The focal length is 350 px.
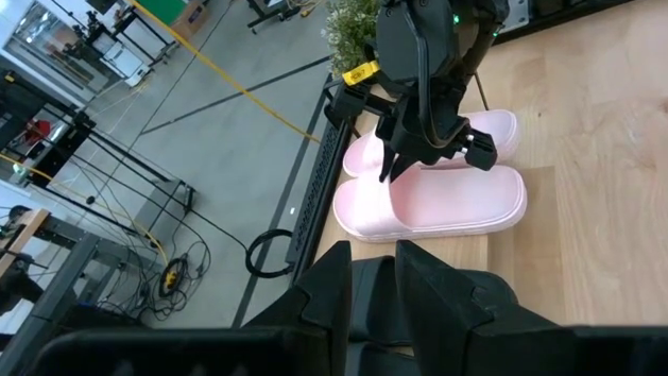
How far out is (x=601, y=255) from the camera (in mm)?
349

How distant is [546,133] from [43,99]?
2668mm

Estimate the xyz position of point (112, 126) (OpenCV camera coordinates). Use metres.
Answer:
(-3.387, -0.931, 5.255)

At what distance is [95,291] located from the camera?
2324 mm

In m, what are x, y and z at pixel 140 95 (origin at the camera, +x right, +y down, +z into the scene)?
(-3.032, -1.457, 5.408)

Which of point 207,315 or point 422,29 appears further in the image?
point 207,315

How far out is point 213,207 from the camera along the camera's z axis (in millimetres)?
2534

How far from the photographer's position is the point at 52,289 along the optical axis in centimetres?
200.6

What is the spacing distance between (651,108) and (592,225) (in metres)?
0.172

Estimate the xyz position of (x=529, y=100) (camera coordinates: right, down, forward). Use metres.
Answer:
(0.296, -0.133, 0.515)

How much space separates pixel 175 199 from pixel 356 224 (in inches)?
104.97

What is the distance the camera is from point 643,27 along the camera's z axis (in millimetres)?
475

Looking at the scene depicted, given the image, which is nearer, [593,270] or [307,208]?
[593,270]

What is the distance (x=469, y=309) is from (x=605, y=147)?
18.49 inches

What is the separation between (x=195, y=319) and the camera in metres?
1.950

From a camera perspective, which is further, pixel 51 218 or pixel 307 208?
pixel 51 218

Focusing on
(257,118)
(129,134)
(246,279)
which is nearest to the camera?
(246,279)

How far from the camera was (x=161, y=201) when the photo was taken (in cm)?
286.8

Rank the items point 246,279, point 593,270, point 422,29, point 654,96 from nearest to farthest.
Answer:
point 422,29, point 593,270, point 654,96, point 246,279

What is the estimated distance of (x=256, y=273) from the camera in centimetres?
166.2

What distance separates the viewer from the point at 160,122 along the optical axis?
4312 millimetres

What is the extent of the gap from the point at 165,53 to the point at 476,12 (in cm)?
661.8

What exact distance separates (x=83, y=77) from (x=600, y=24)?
241.74 inches
